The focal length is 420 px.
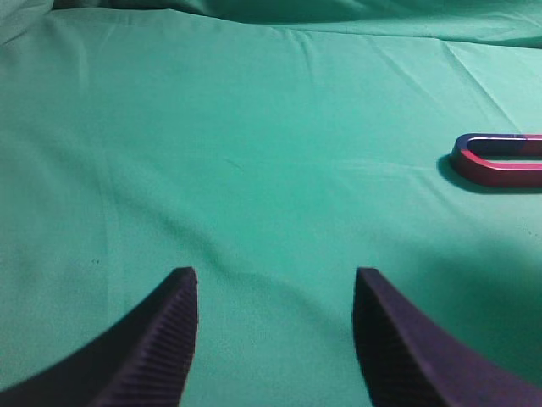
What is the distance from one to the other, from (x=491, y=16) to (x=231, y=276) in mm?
558

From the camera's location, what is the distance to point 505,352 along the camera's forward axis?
22.3cm

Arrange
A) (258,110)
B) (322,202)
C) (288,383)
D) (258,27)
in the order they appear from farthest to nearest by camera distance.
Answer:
(258,27), (258,110), (322,202), (288,383)

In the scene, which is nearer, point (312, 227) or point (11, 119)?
point (312, 227)

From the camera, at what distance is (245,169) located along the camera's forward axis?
12.78 inches

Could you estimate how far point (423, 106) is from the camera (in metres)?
0.43

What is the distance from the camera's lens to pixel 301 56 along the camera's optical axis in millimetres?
495

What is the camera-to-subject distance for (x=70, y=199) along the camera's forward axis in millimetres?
282

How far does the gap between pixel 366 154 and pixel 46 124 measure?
26.7 centimetres

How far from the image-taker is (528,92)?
0.47m

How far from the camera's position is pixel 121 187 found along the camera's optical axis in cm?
29.5

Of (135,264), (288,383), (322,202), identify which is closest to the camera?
(288,383)

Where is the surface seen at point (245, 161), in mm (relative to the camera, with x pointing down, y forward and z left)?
(-22, 332, 21)

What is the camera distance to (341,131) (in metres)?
0.38

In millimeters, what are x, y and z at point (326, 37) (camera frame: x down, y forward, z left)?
(-198, 545, -72)

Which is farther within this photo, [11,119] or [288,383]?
[11,119]

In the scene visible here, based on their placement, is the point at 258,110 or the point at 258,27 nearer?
the point at 258,110

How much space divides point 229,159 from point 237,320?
14.5cm

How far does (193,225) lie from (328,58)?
0.31 meters

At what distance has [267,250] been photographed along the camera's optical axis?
262mm

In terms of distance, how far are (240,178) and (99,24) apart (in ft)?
1.13

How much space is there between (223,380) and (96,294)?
0.09 m

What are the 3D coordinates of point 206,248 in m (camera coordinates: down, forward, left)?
(0.036, 0.260, 0.040)
